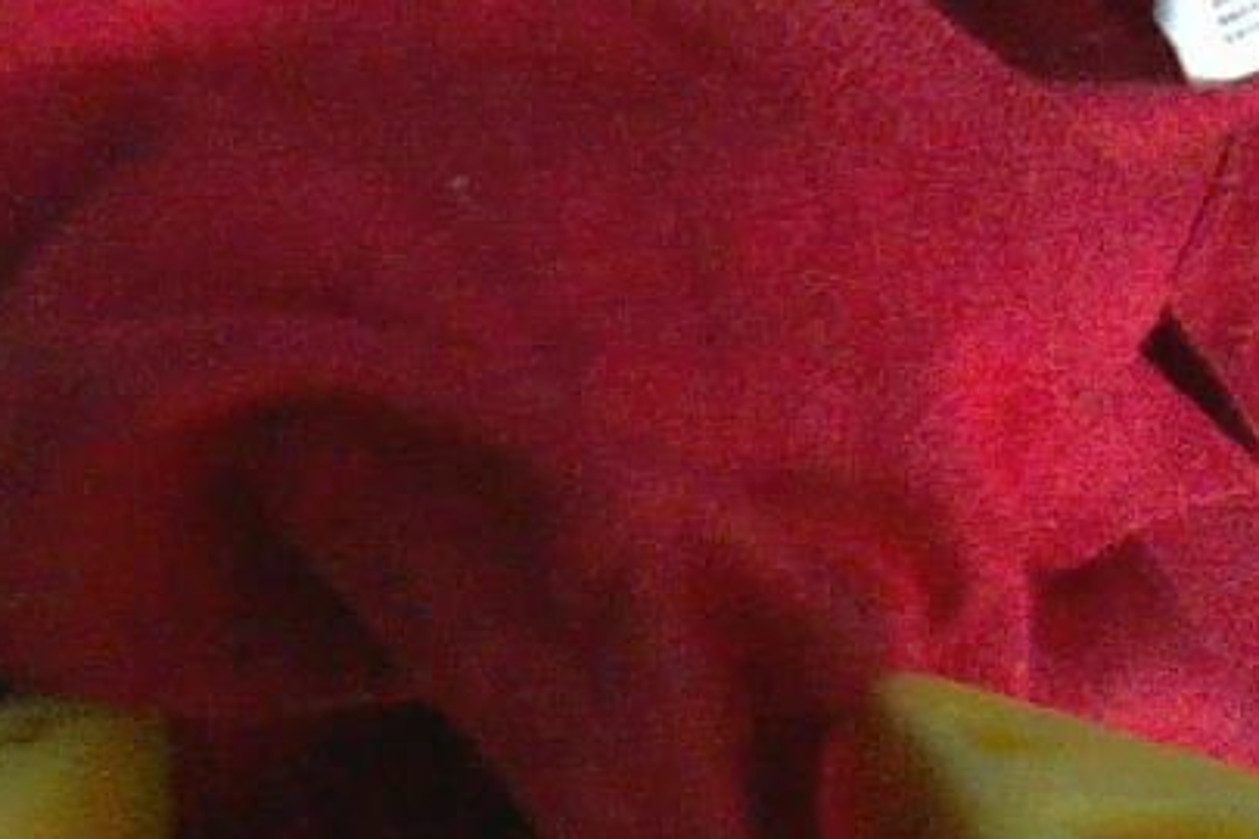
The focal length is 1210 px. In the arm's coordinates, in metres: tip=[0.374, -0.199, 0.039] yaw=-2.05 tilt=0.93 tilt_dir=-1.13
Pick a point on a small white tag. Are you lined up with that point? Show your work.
Small white tag: pixel (1245, 1)
Where the gripper would land if lowered straight down: (498, 737)
Offset right in the picture ~ 0.080 m
Offset up in the picture ~ 0.074 m
Picture right, in the arm's axes = (cos(yaw), sin(yaw)) = (cos(-2.05), sin(-2.05)) = (-0.461, -0.887)
Picture up, in the arm's axes = (-sin(yaw), cos(yaw)) = (0.887, -0.461)
Move = offset right * picture right + offset up * picture up = 0.080 * (-0.461, -0.887) + 0.074 * (0.887, -0.461) = (0.029, -0.105) m
Target = tip + move = (0.374, -0.199) + (0.029, -0.105) = (0.403, -0.304) m
Distance to move = sqrt(0.029**2 + (-0.105)**2) = 0.109 m
Lined up (within 0.02 m)? 0.109 >= 0.02, so no
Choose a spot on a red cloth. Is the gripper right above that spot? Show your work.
Red cloth: pixel (470, 262)
Where the gripper would land if lowered straight down: (498, 737)
Offset right in the picture ~ -0.008 m
Offset up in the picture ~ 0.035 m
Picture right, in the arm's axes = (cos(yaw), sin(yaw)) = (cos(-2.05), sin(-2.05)) = (-0.461, -0.887)
Picture up, in the arm's axes = (-sin(yaw), cos(yaw)) = (0.887, -0.461)
Move = offset right * picture right + offset up * picture up = -0.008 * (-0.461, -0.887) + 0.035 * (0.887, -0.461) = (0.035, -0.009) m
Target = tip + move = (0.374, -0.199) + (0.035, -0.009) = (0.409, -0.208) m
Distance to move = sqrt(0.035**2 + (-0.009)**2) = 0.036 m
Lined up (within 0.02 m)? 0.036 >= 0.02, so no
